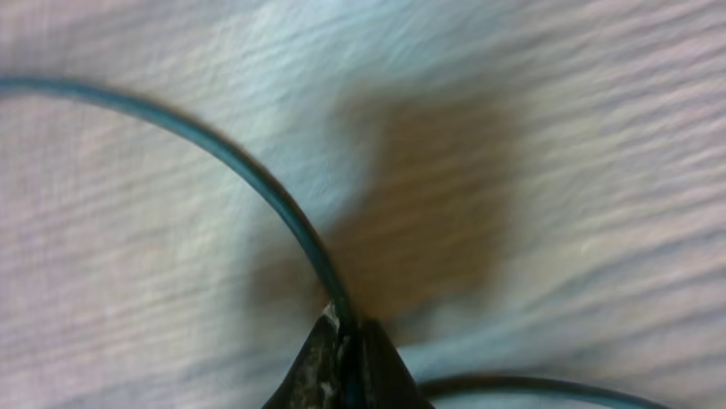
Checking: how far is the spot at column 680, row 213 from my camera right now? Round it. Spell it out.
Nine centimetres.

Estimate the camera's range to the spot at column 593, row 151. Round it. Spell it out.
Eight centimetres.

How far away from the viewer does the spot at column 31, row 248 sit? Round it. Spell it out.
Ten centimetres.

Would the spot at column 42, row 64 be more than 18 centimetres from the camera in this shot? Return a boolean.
False

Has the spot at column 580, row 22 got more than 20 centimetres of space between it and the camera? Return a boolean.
False

